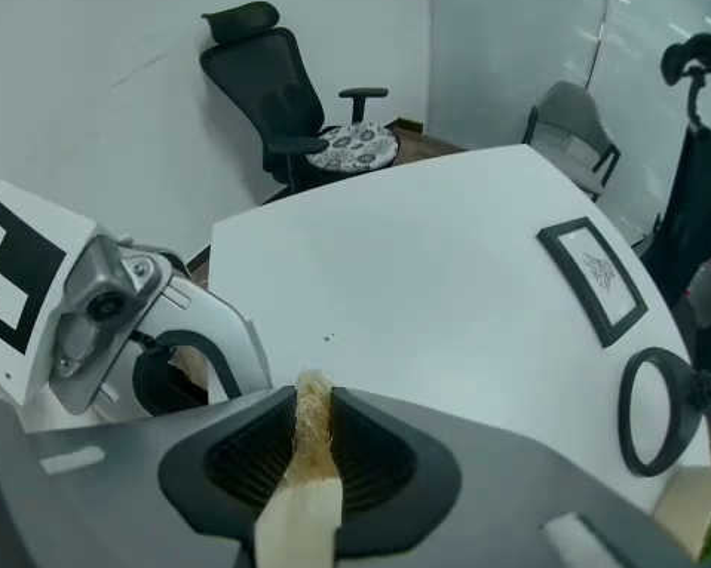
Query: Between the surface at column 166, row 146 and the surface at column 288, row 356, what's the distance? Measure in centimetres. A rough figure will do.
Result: around 119 cm
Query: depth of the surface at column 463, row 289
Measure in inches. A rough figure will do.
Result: around 9 in
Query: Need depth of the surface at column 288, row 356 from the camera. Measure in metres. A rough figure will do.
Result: around 0.20 m
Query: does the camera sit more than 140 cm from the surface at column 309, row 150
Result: no
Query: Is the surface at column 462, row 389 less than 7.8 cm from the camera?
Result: no
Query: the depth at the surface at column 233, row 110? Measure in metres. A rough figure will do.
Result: around 0.83 m
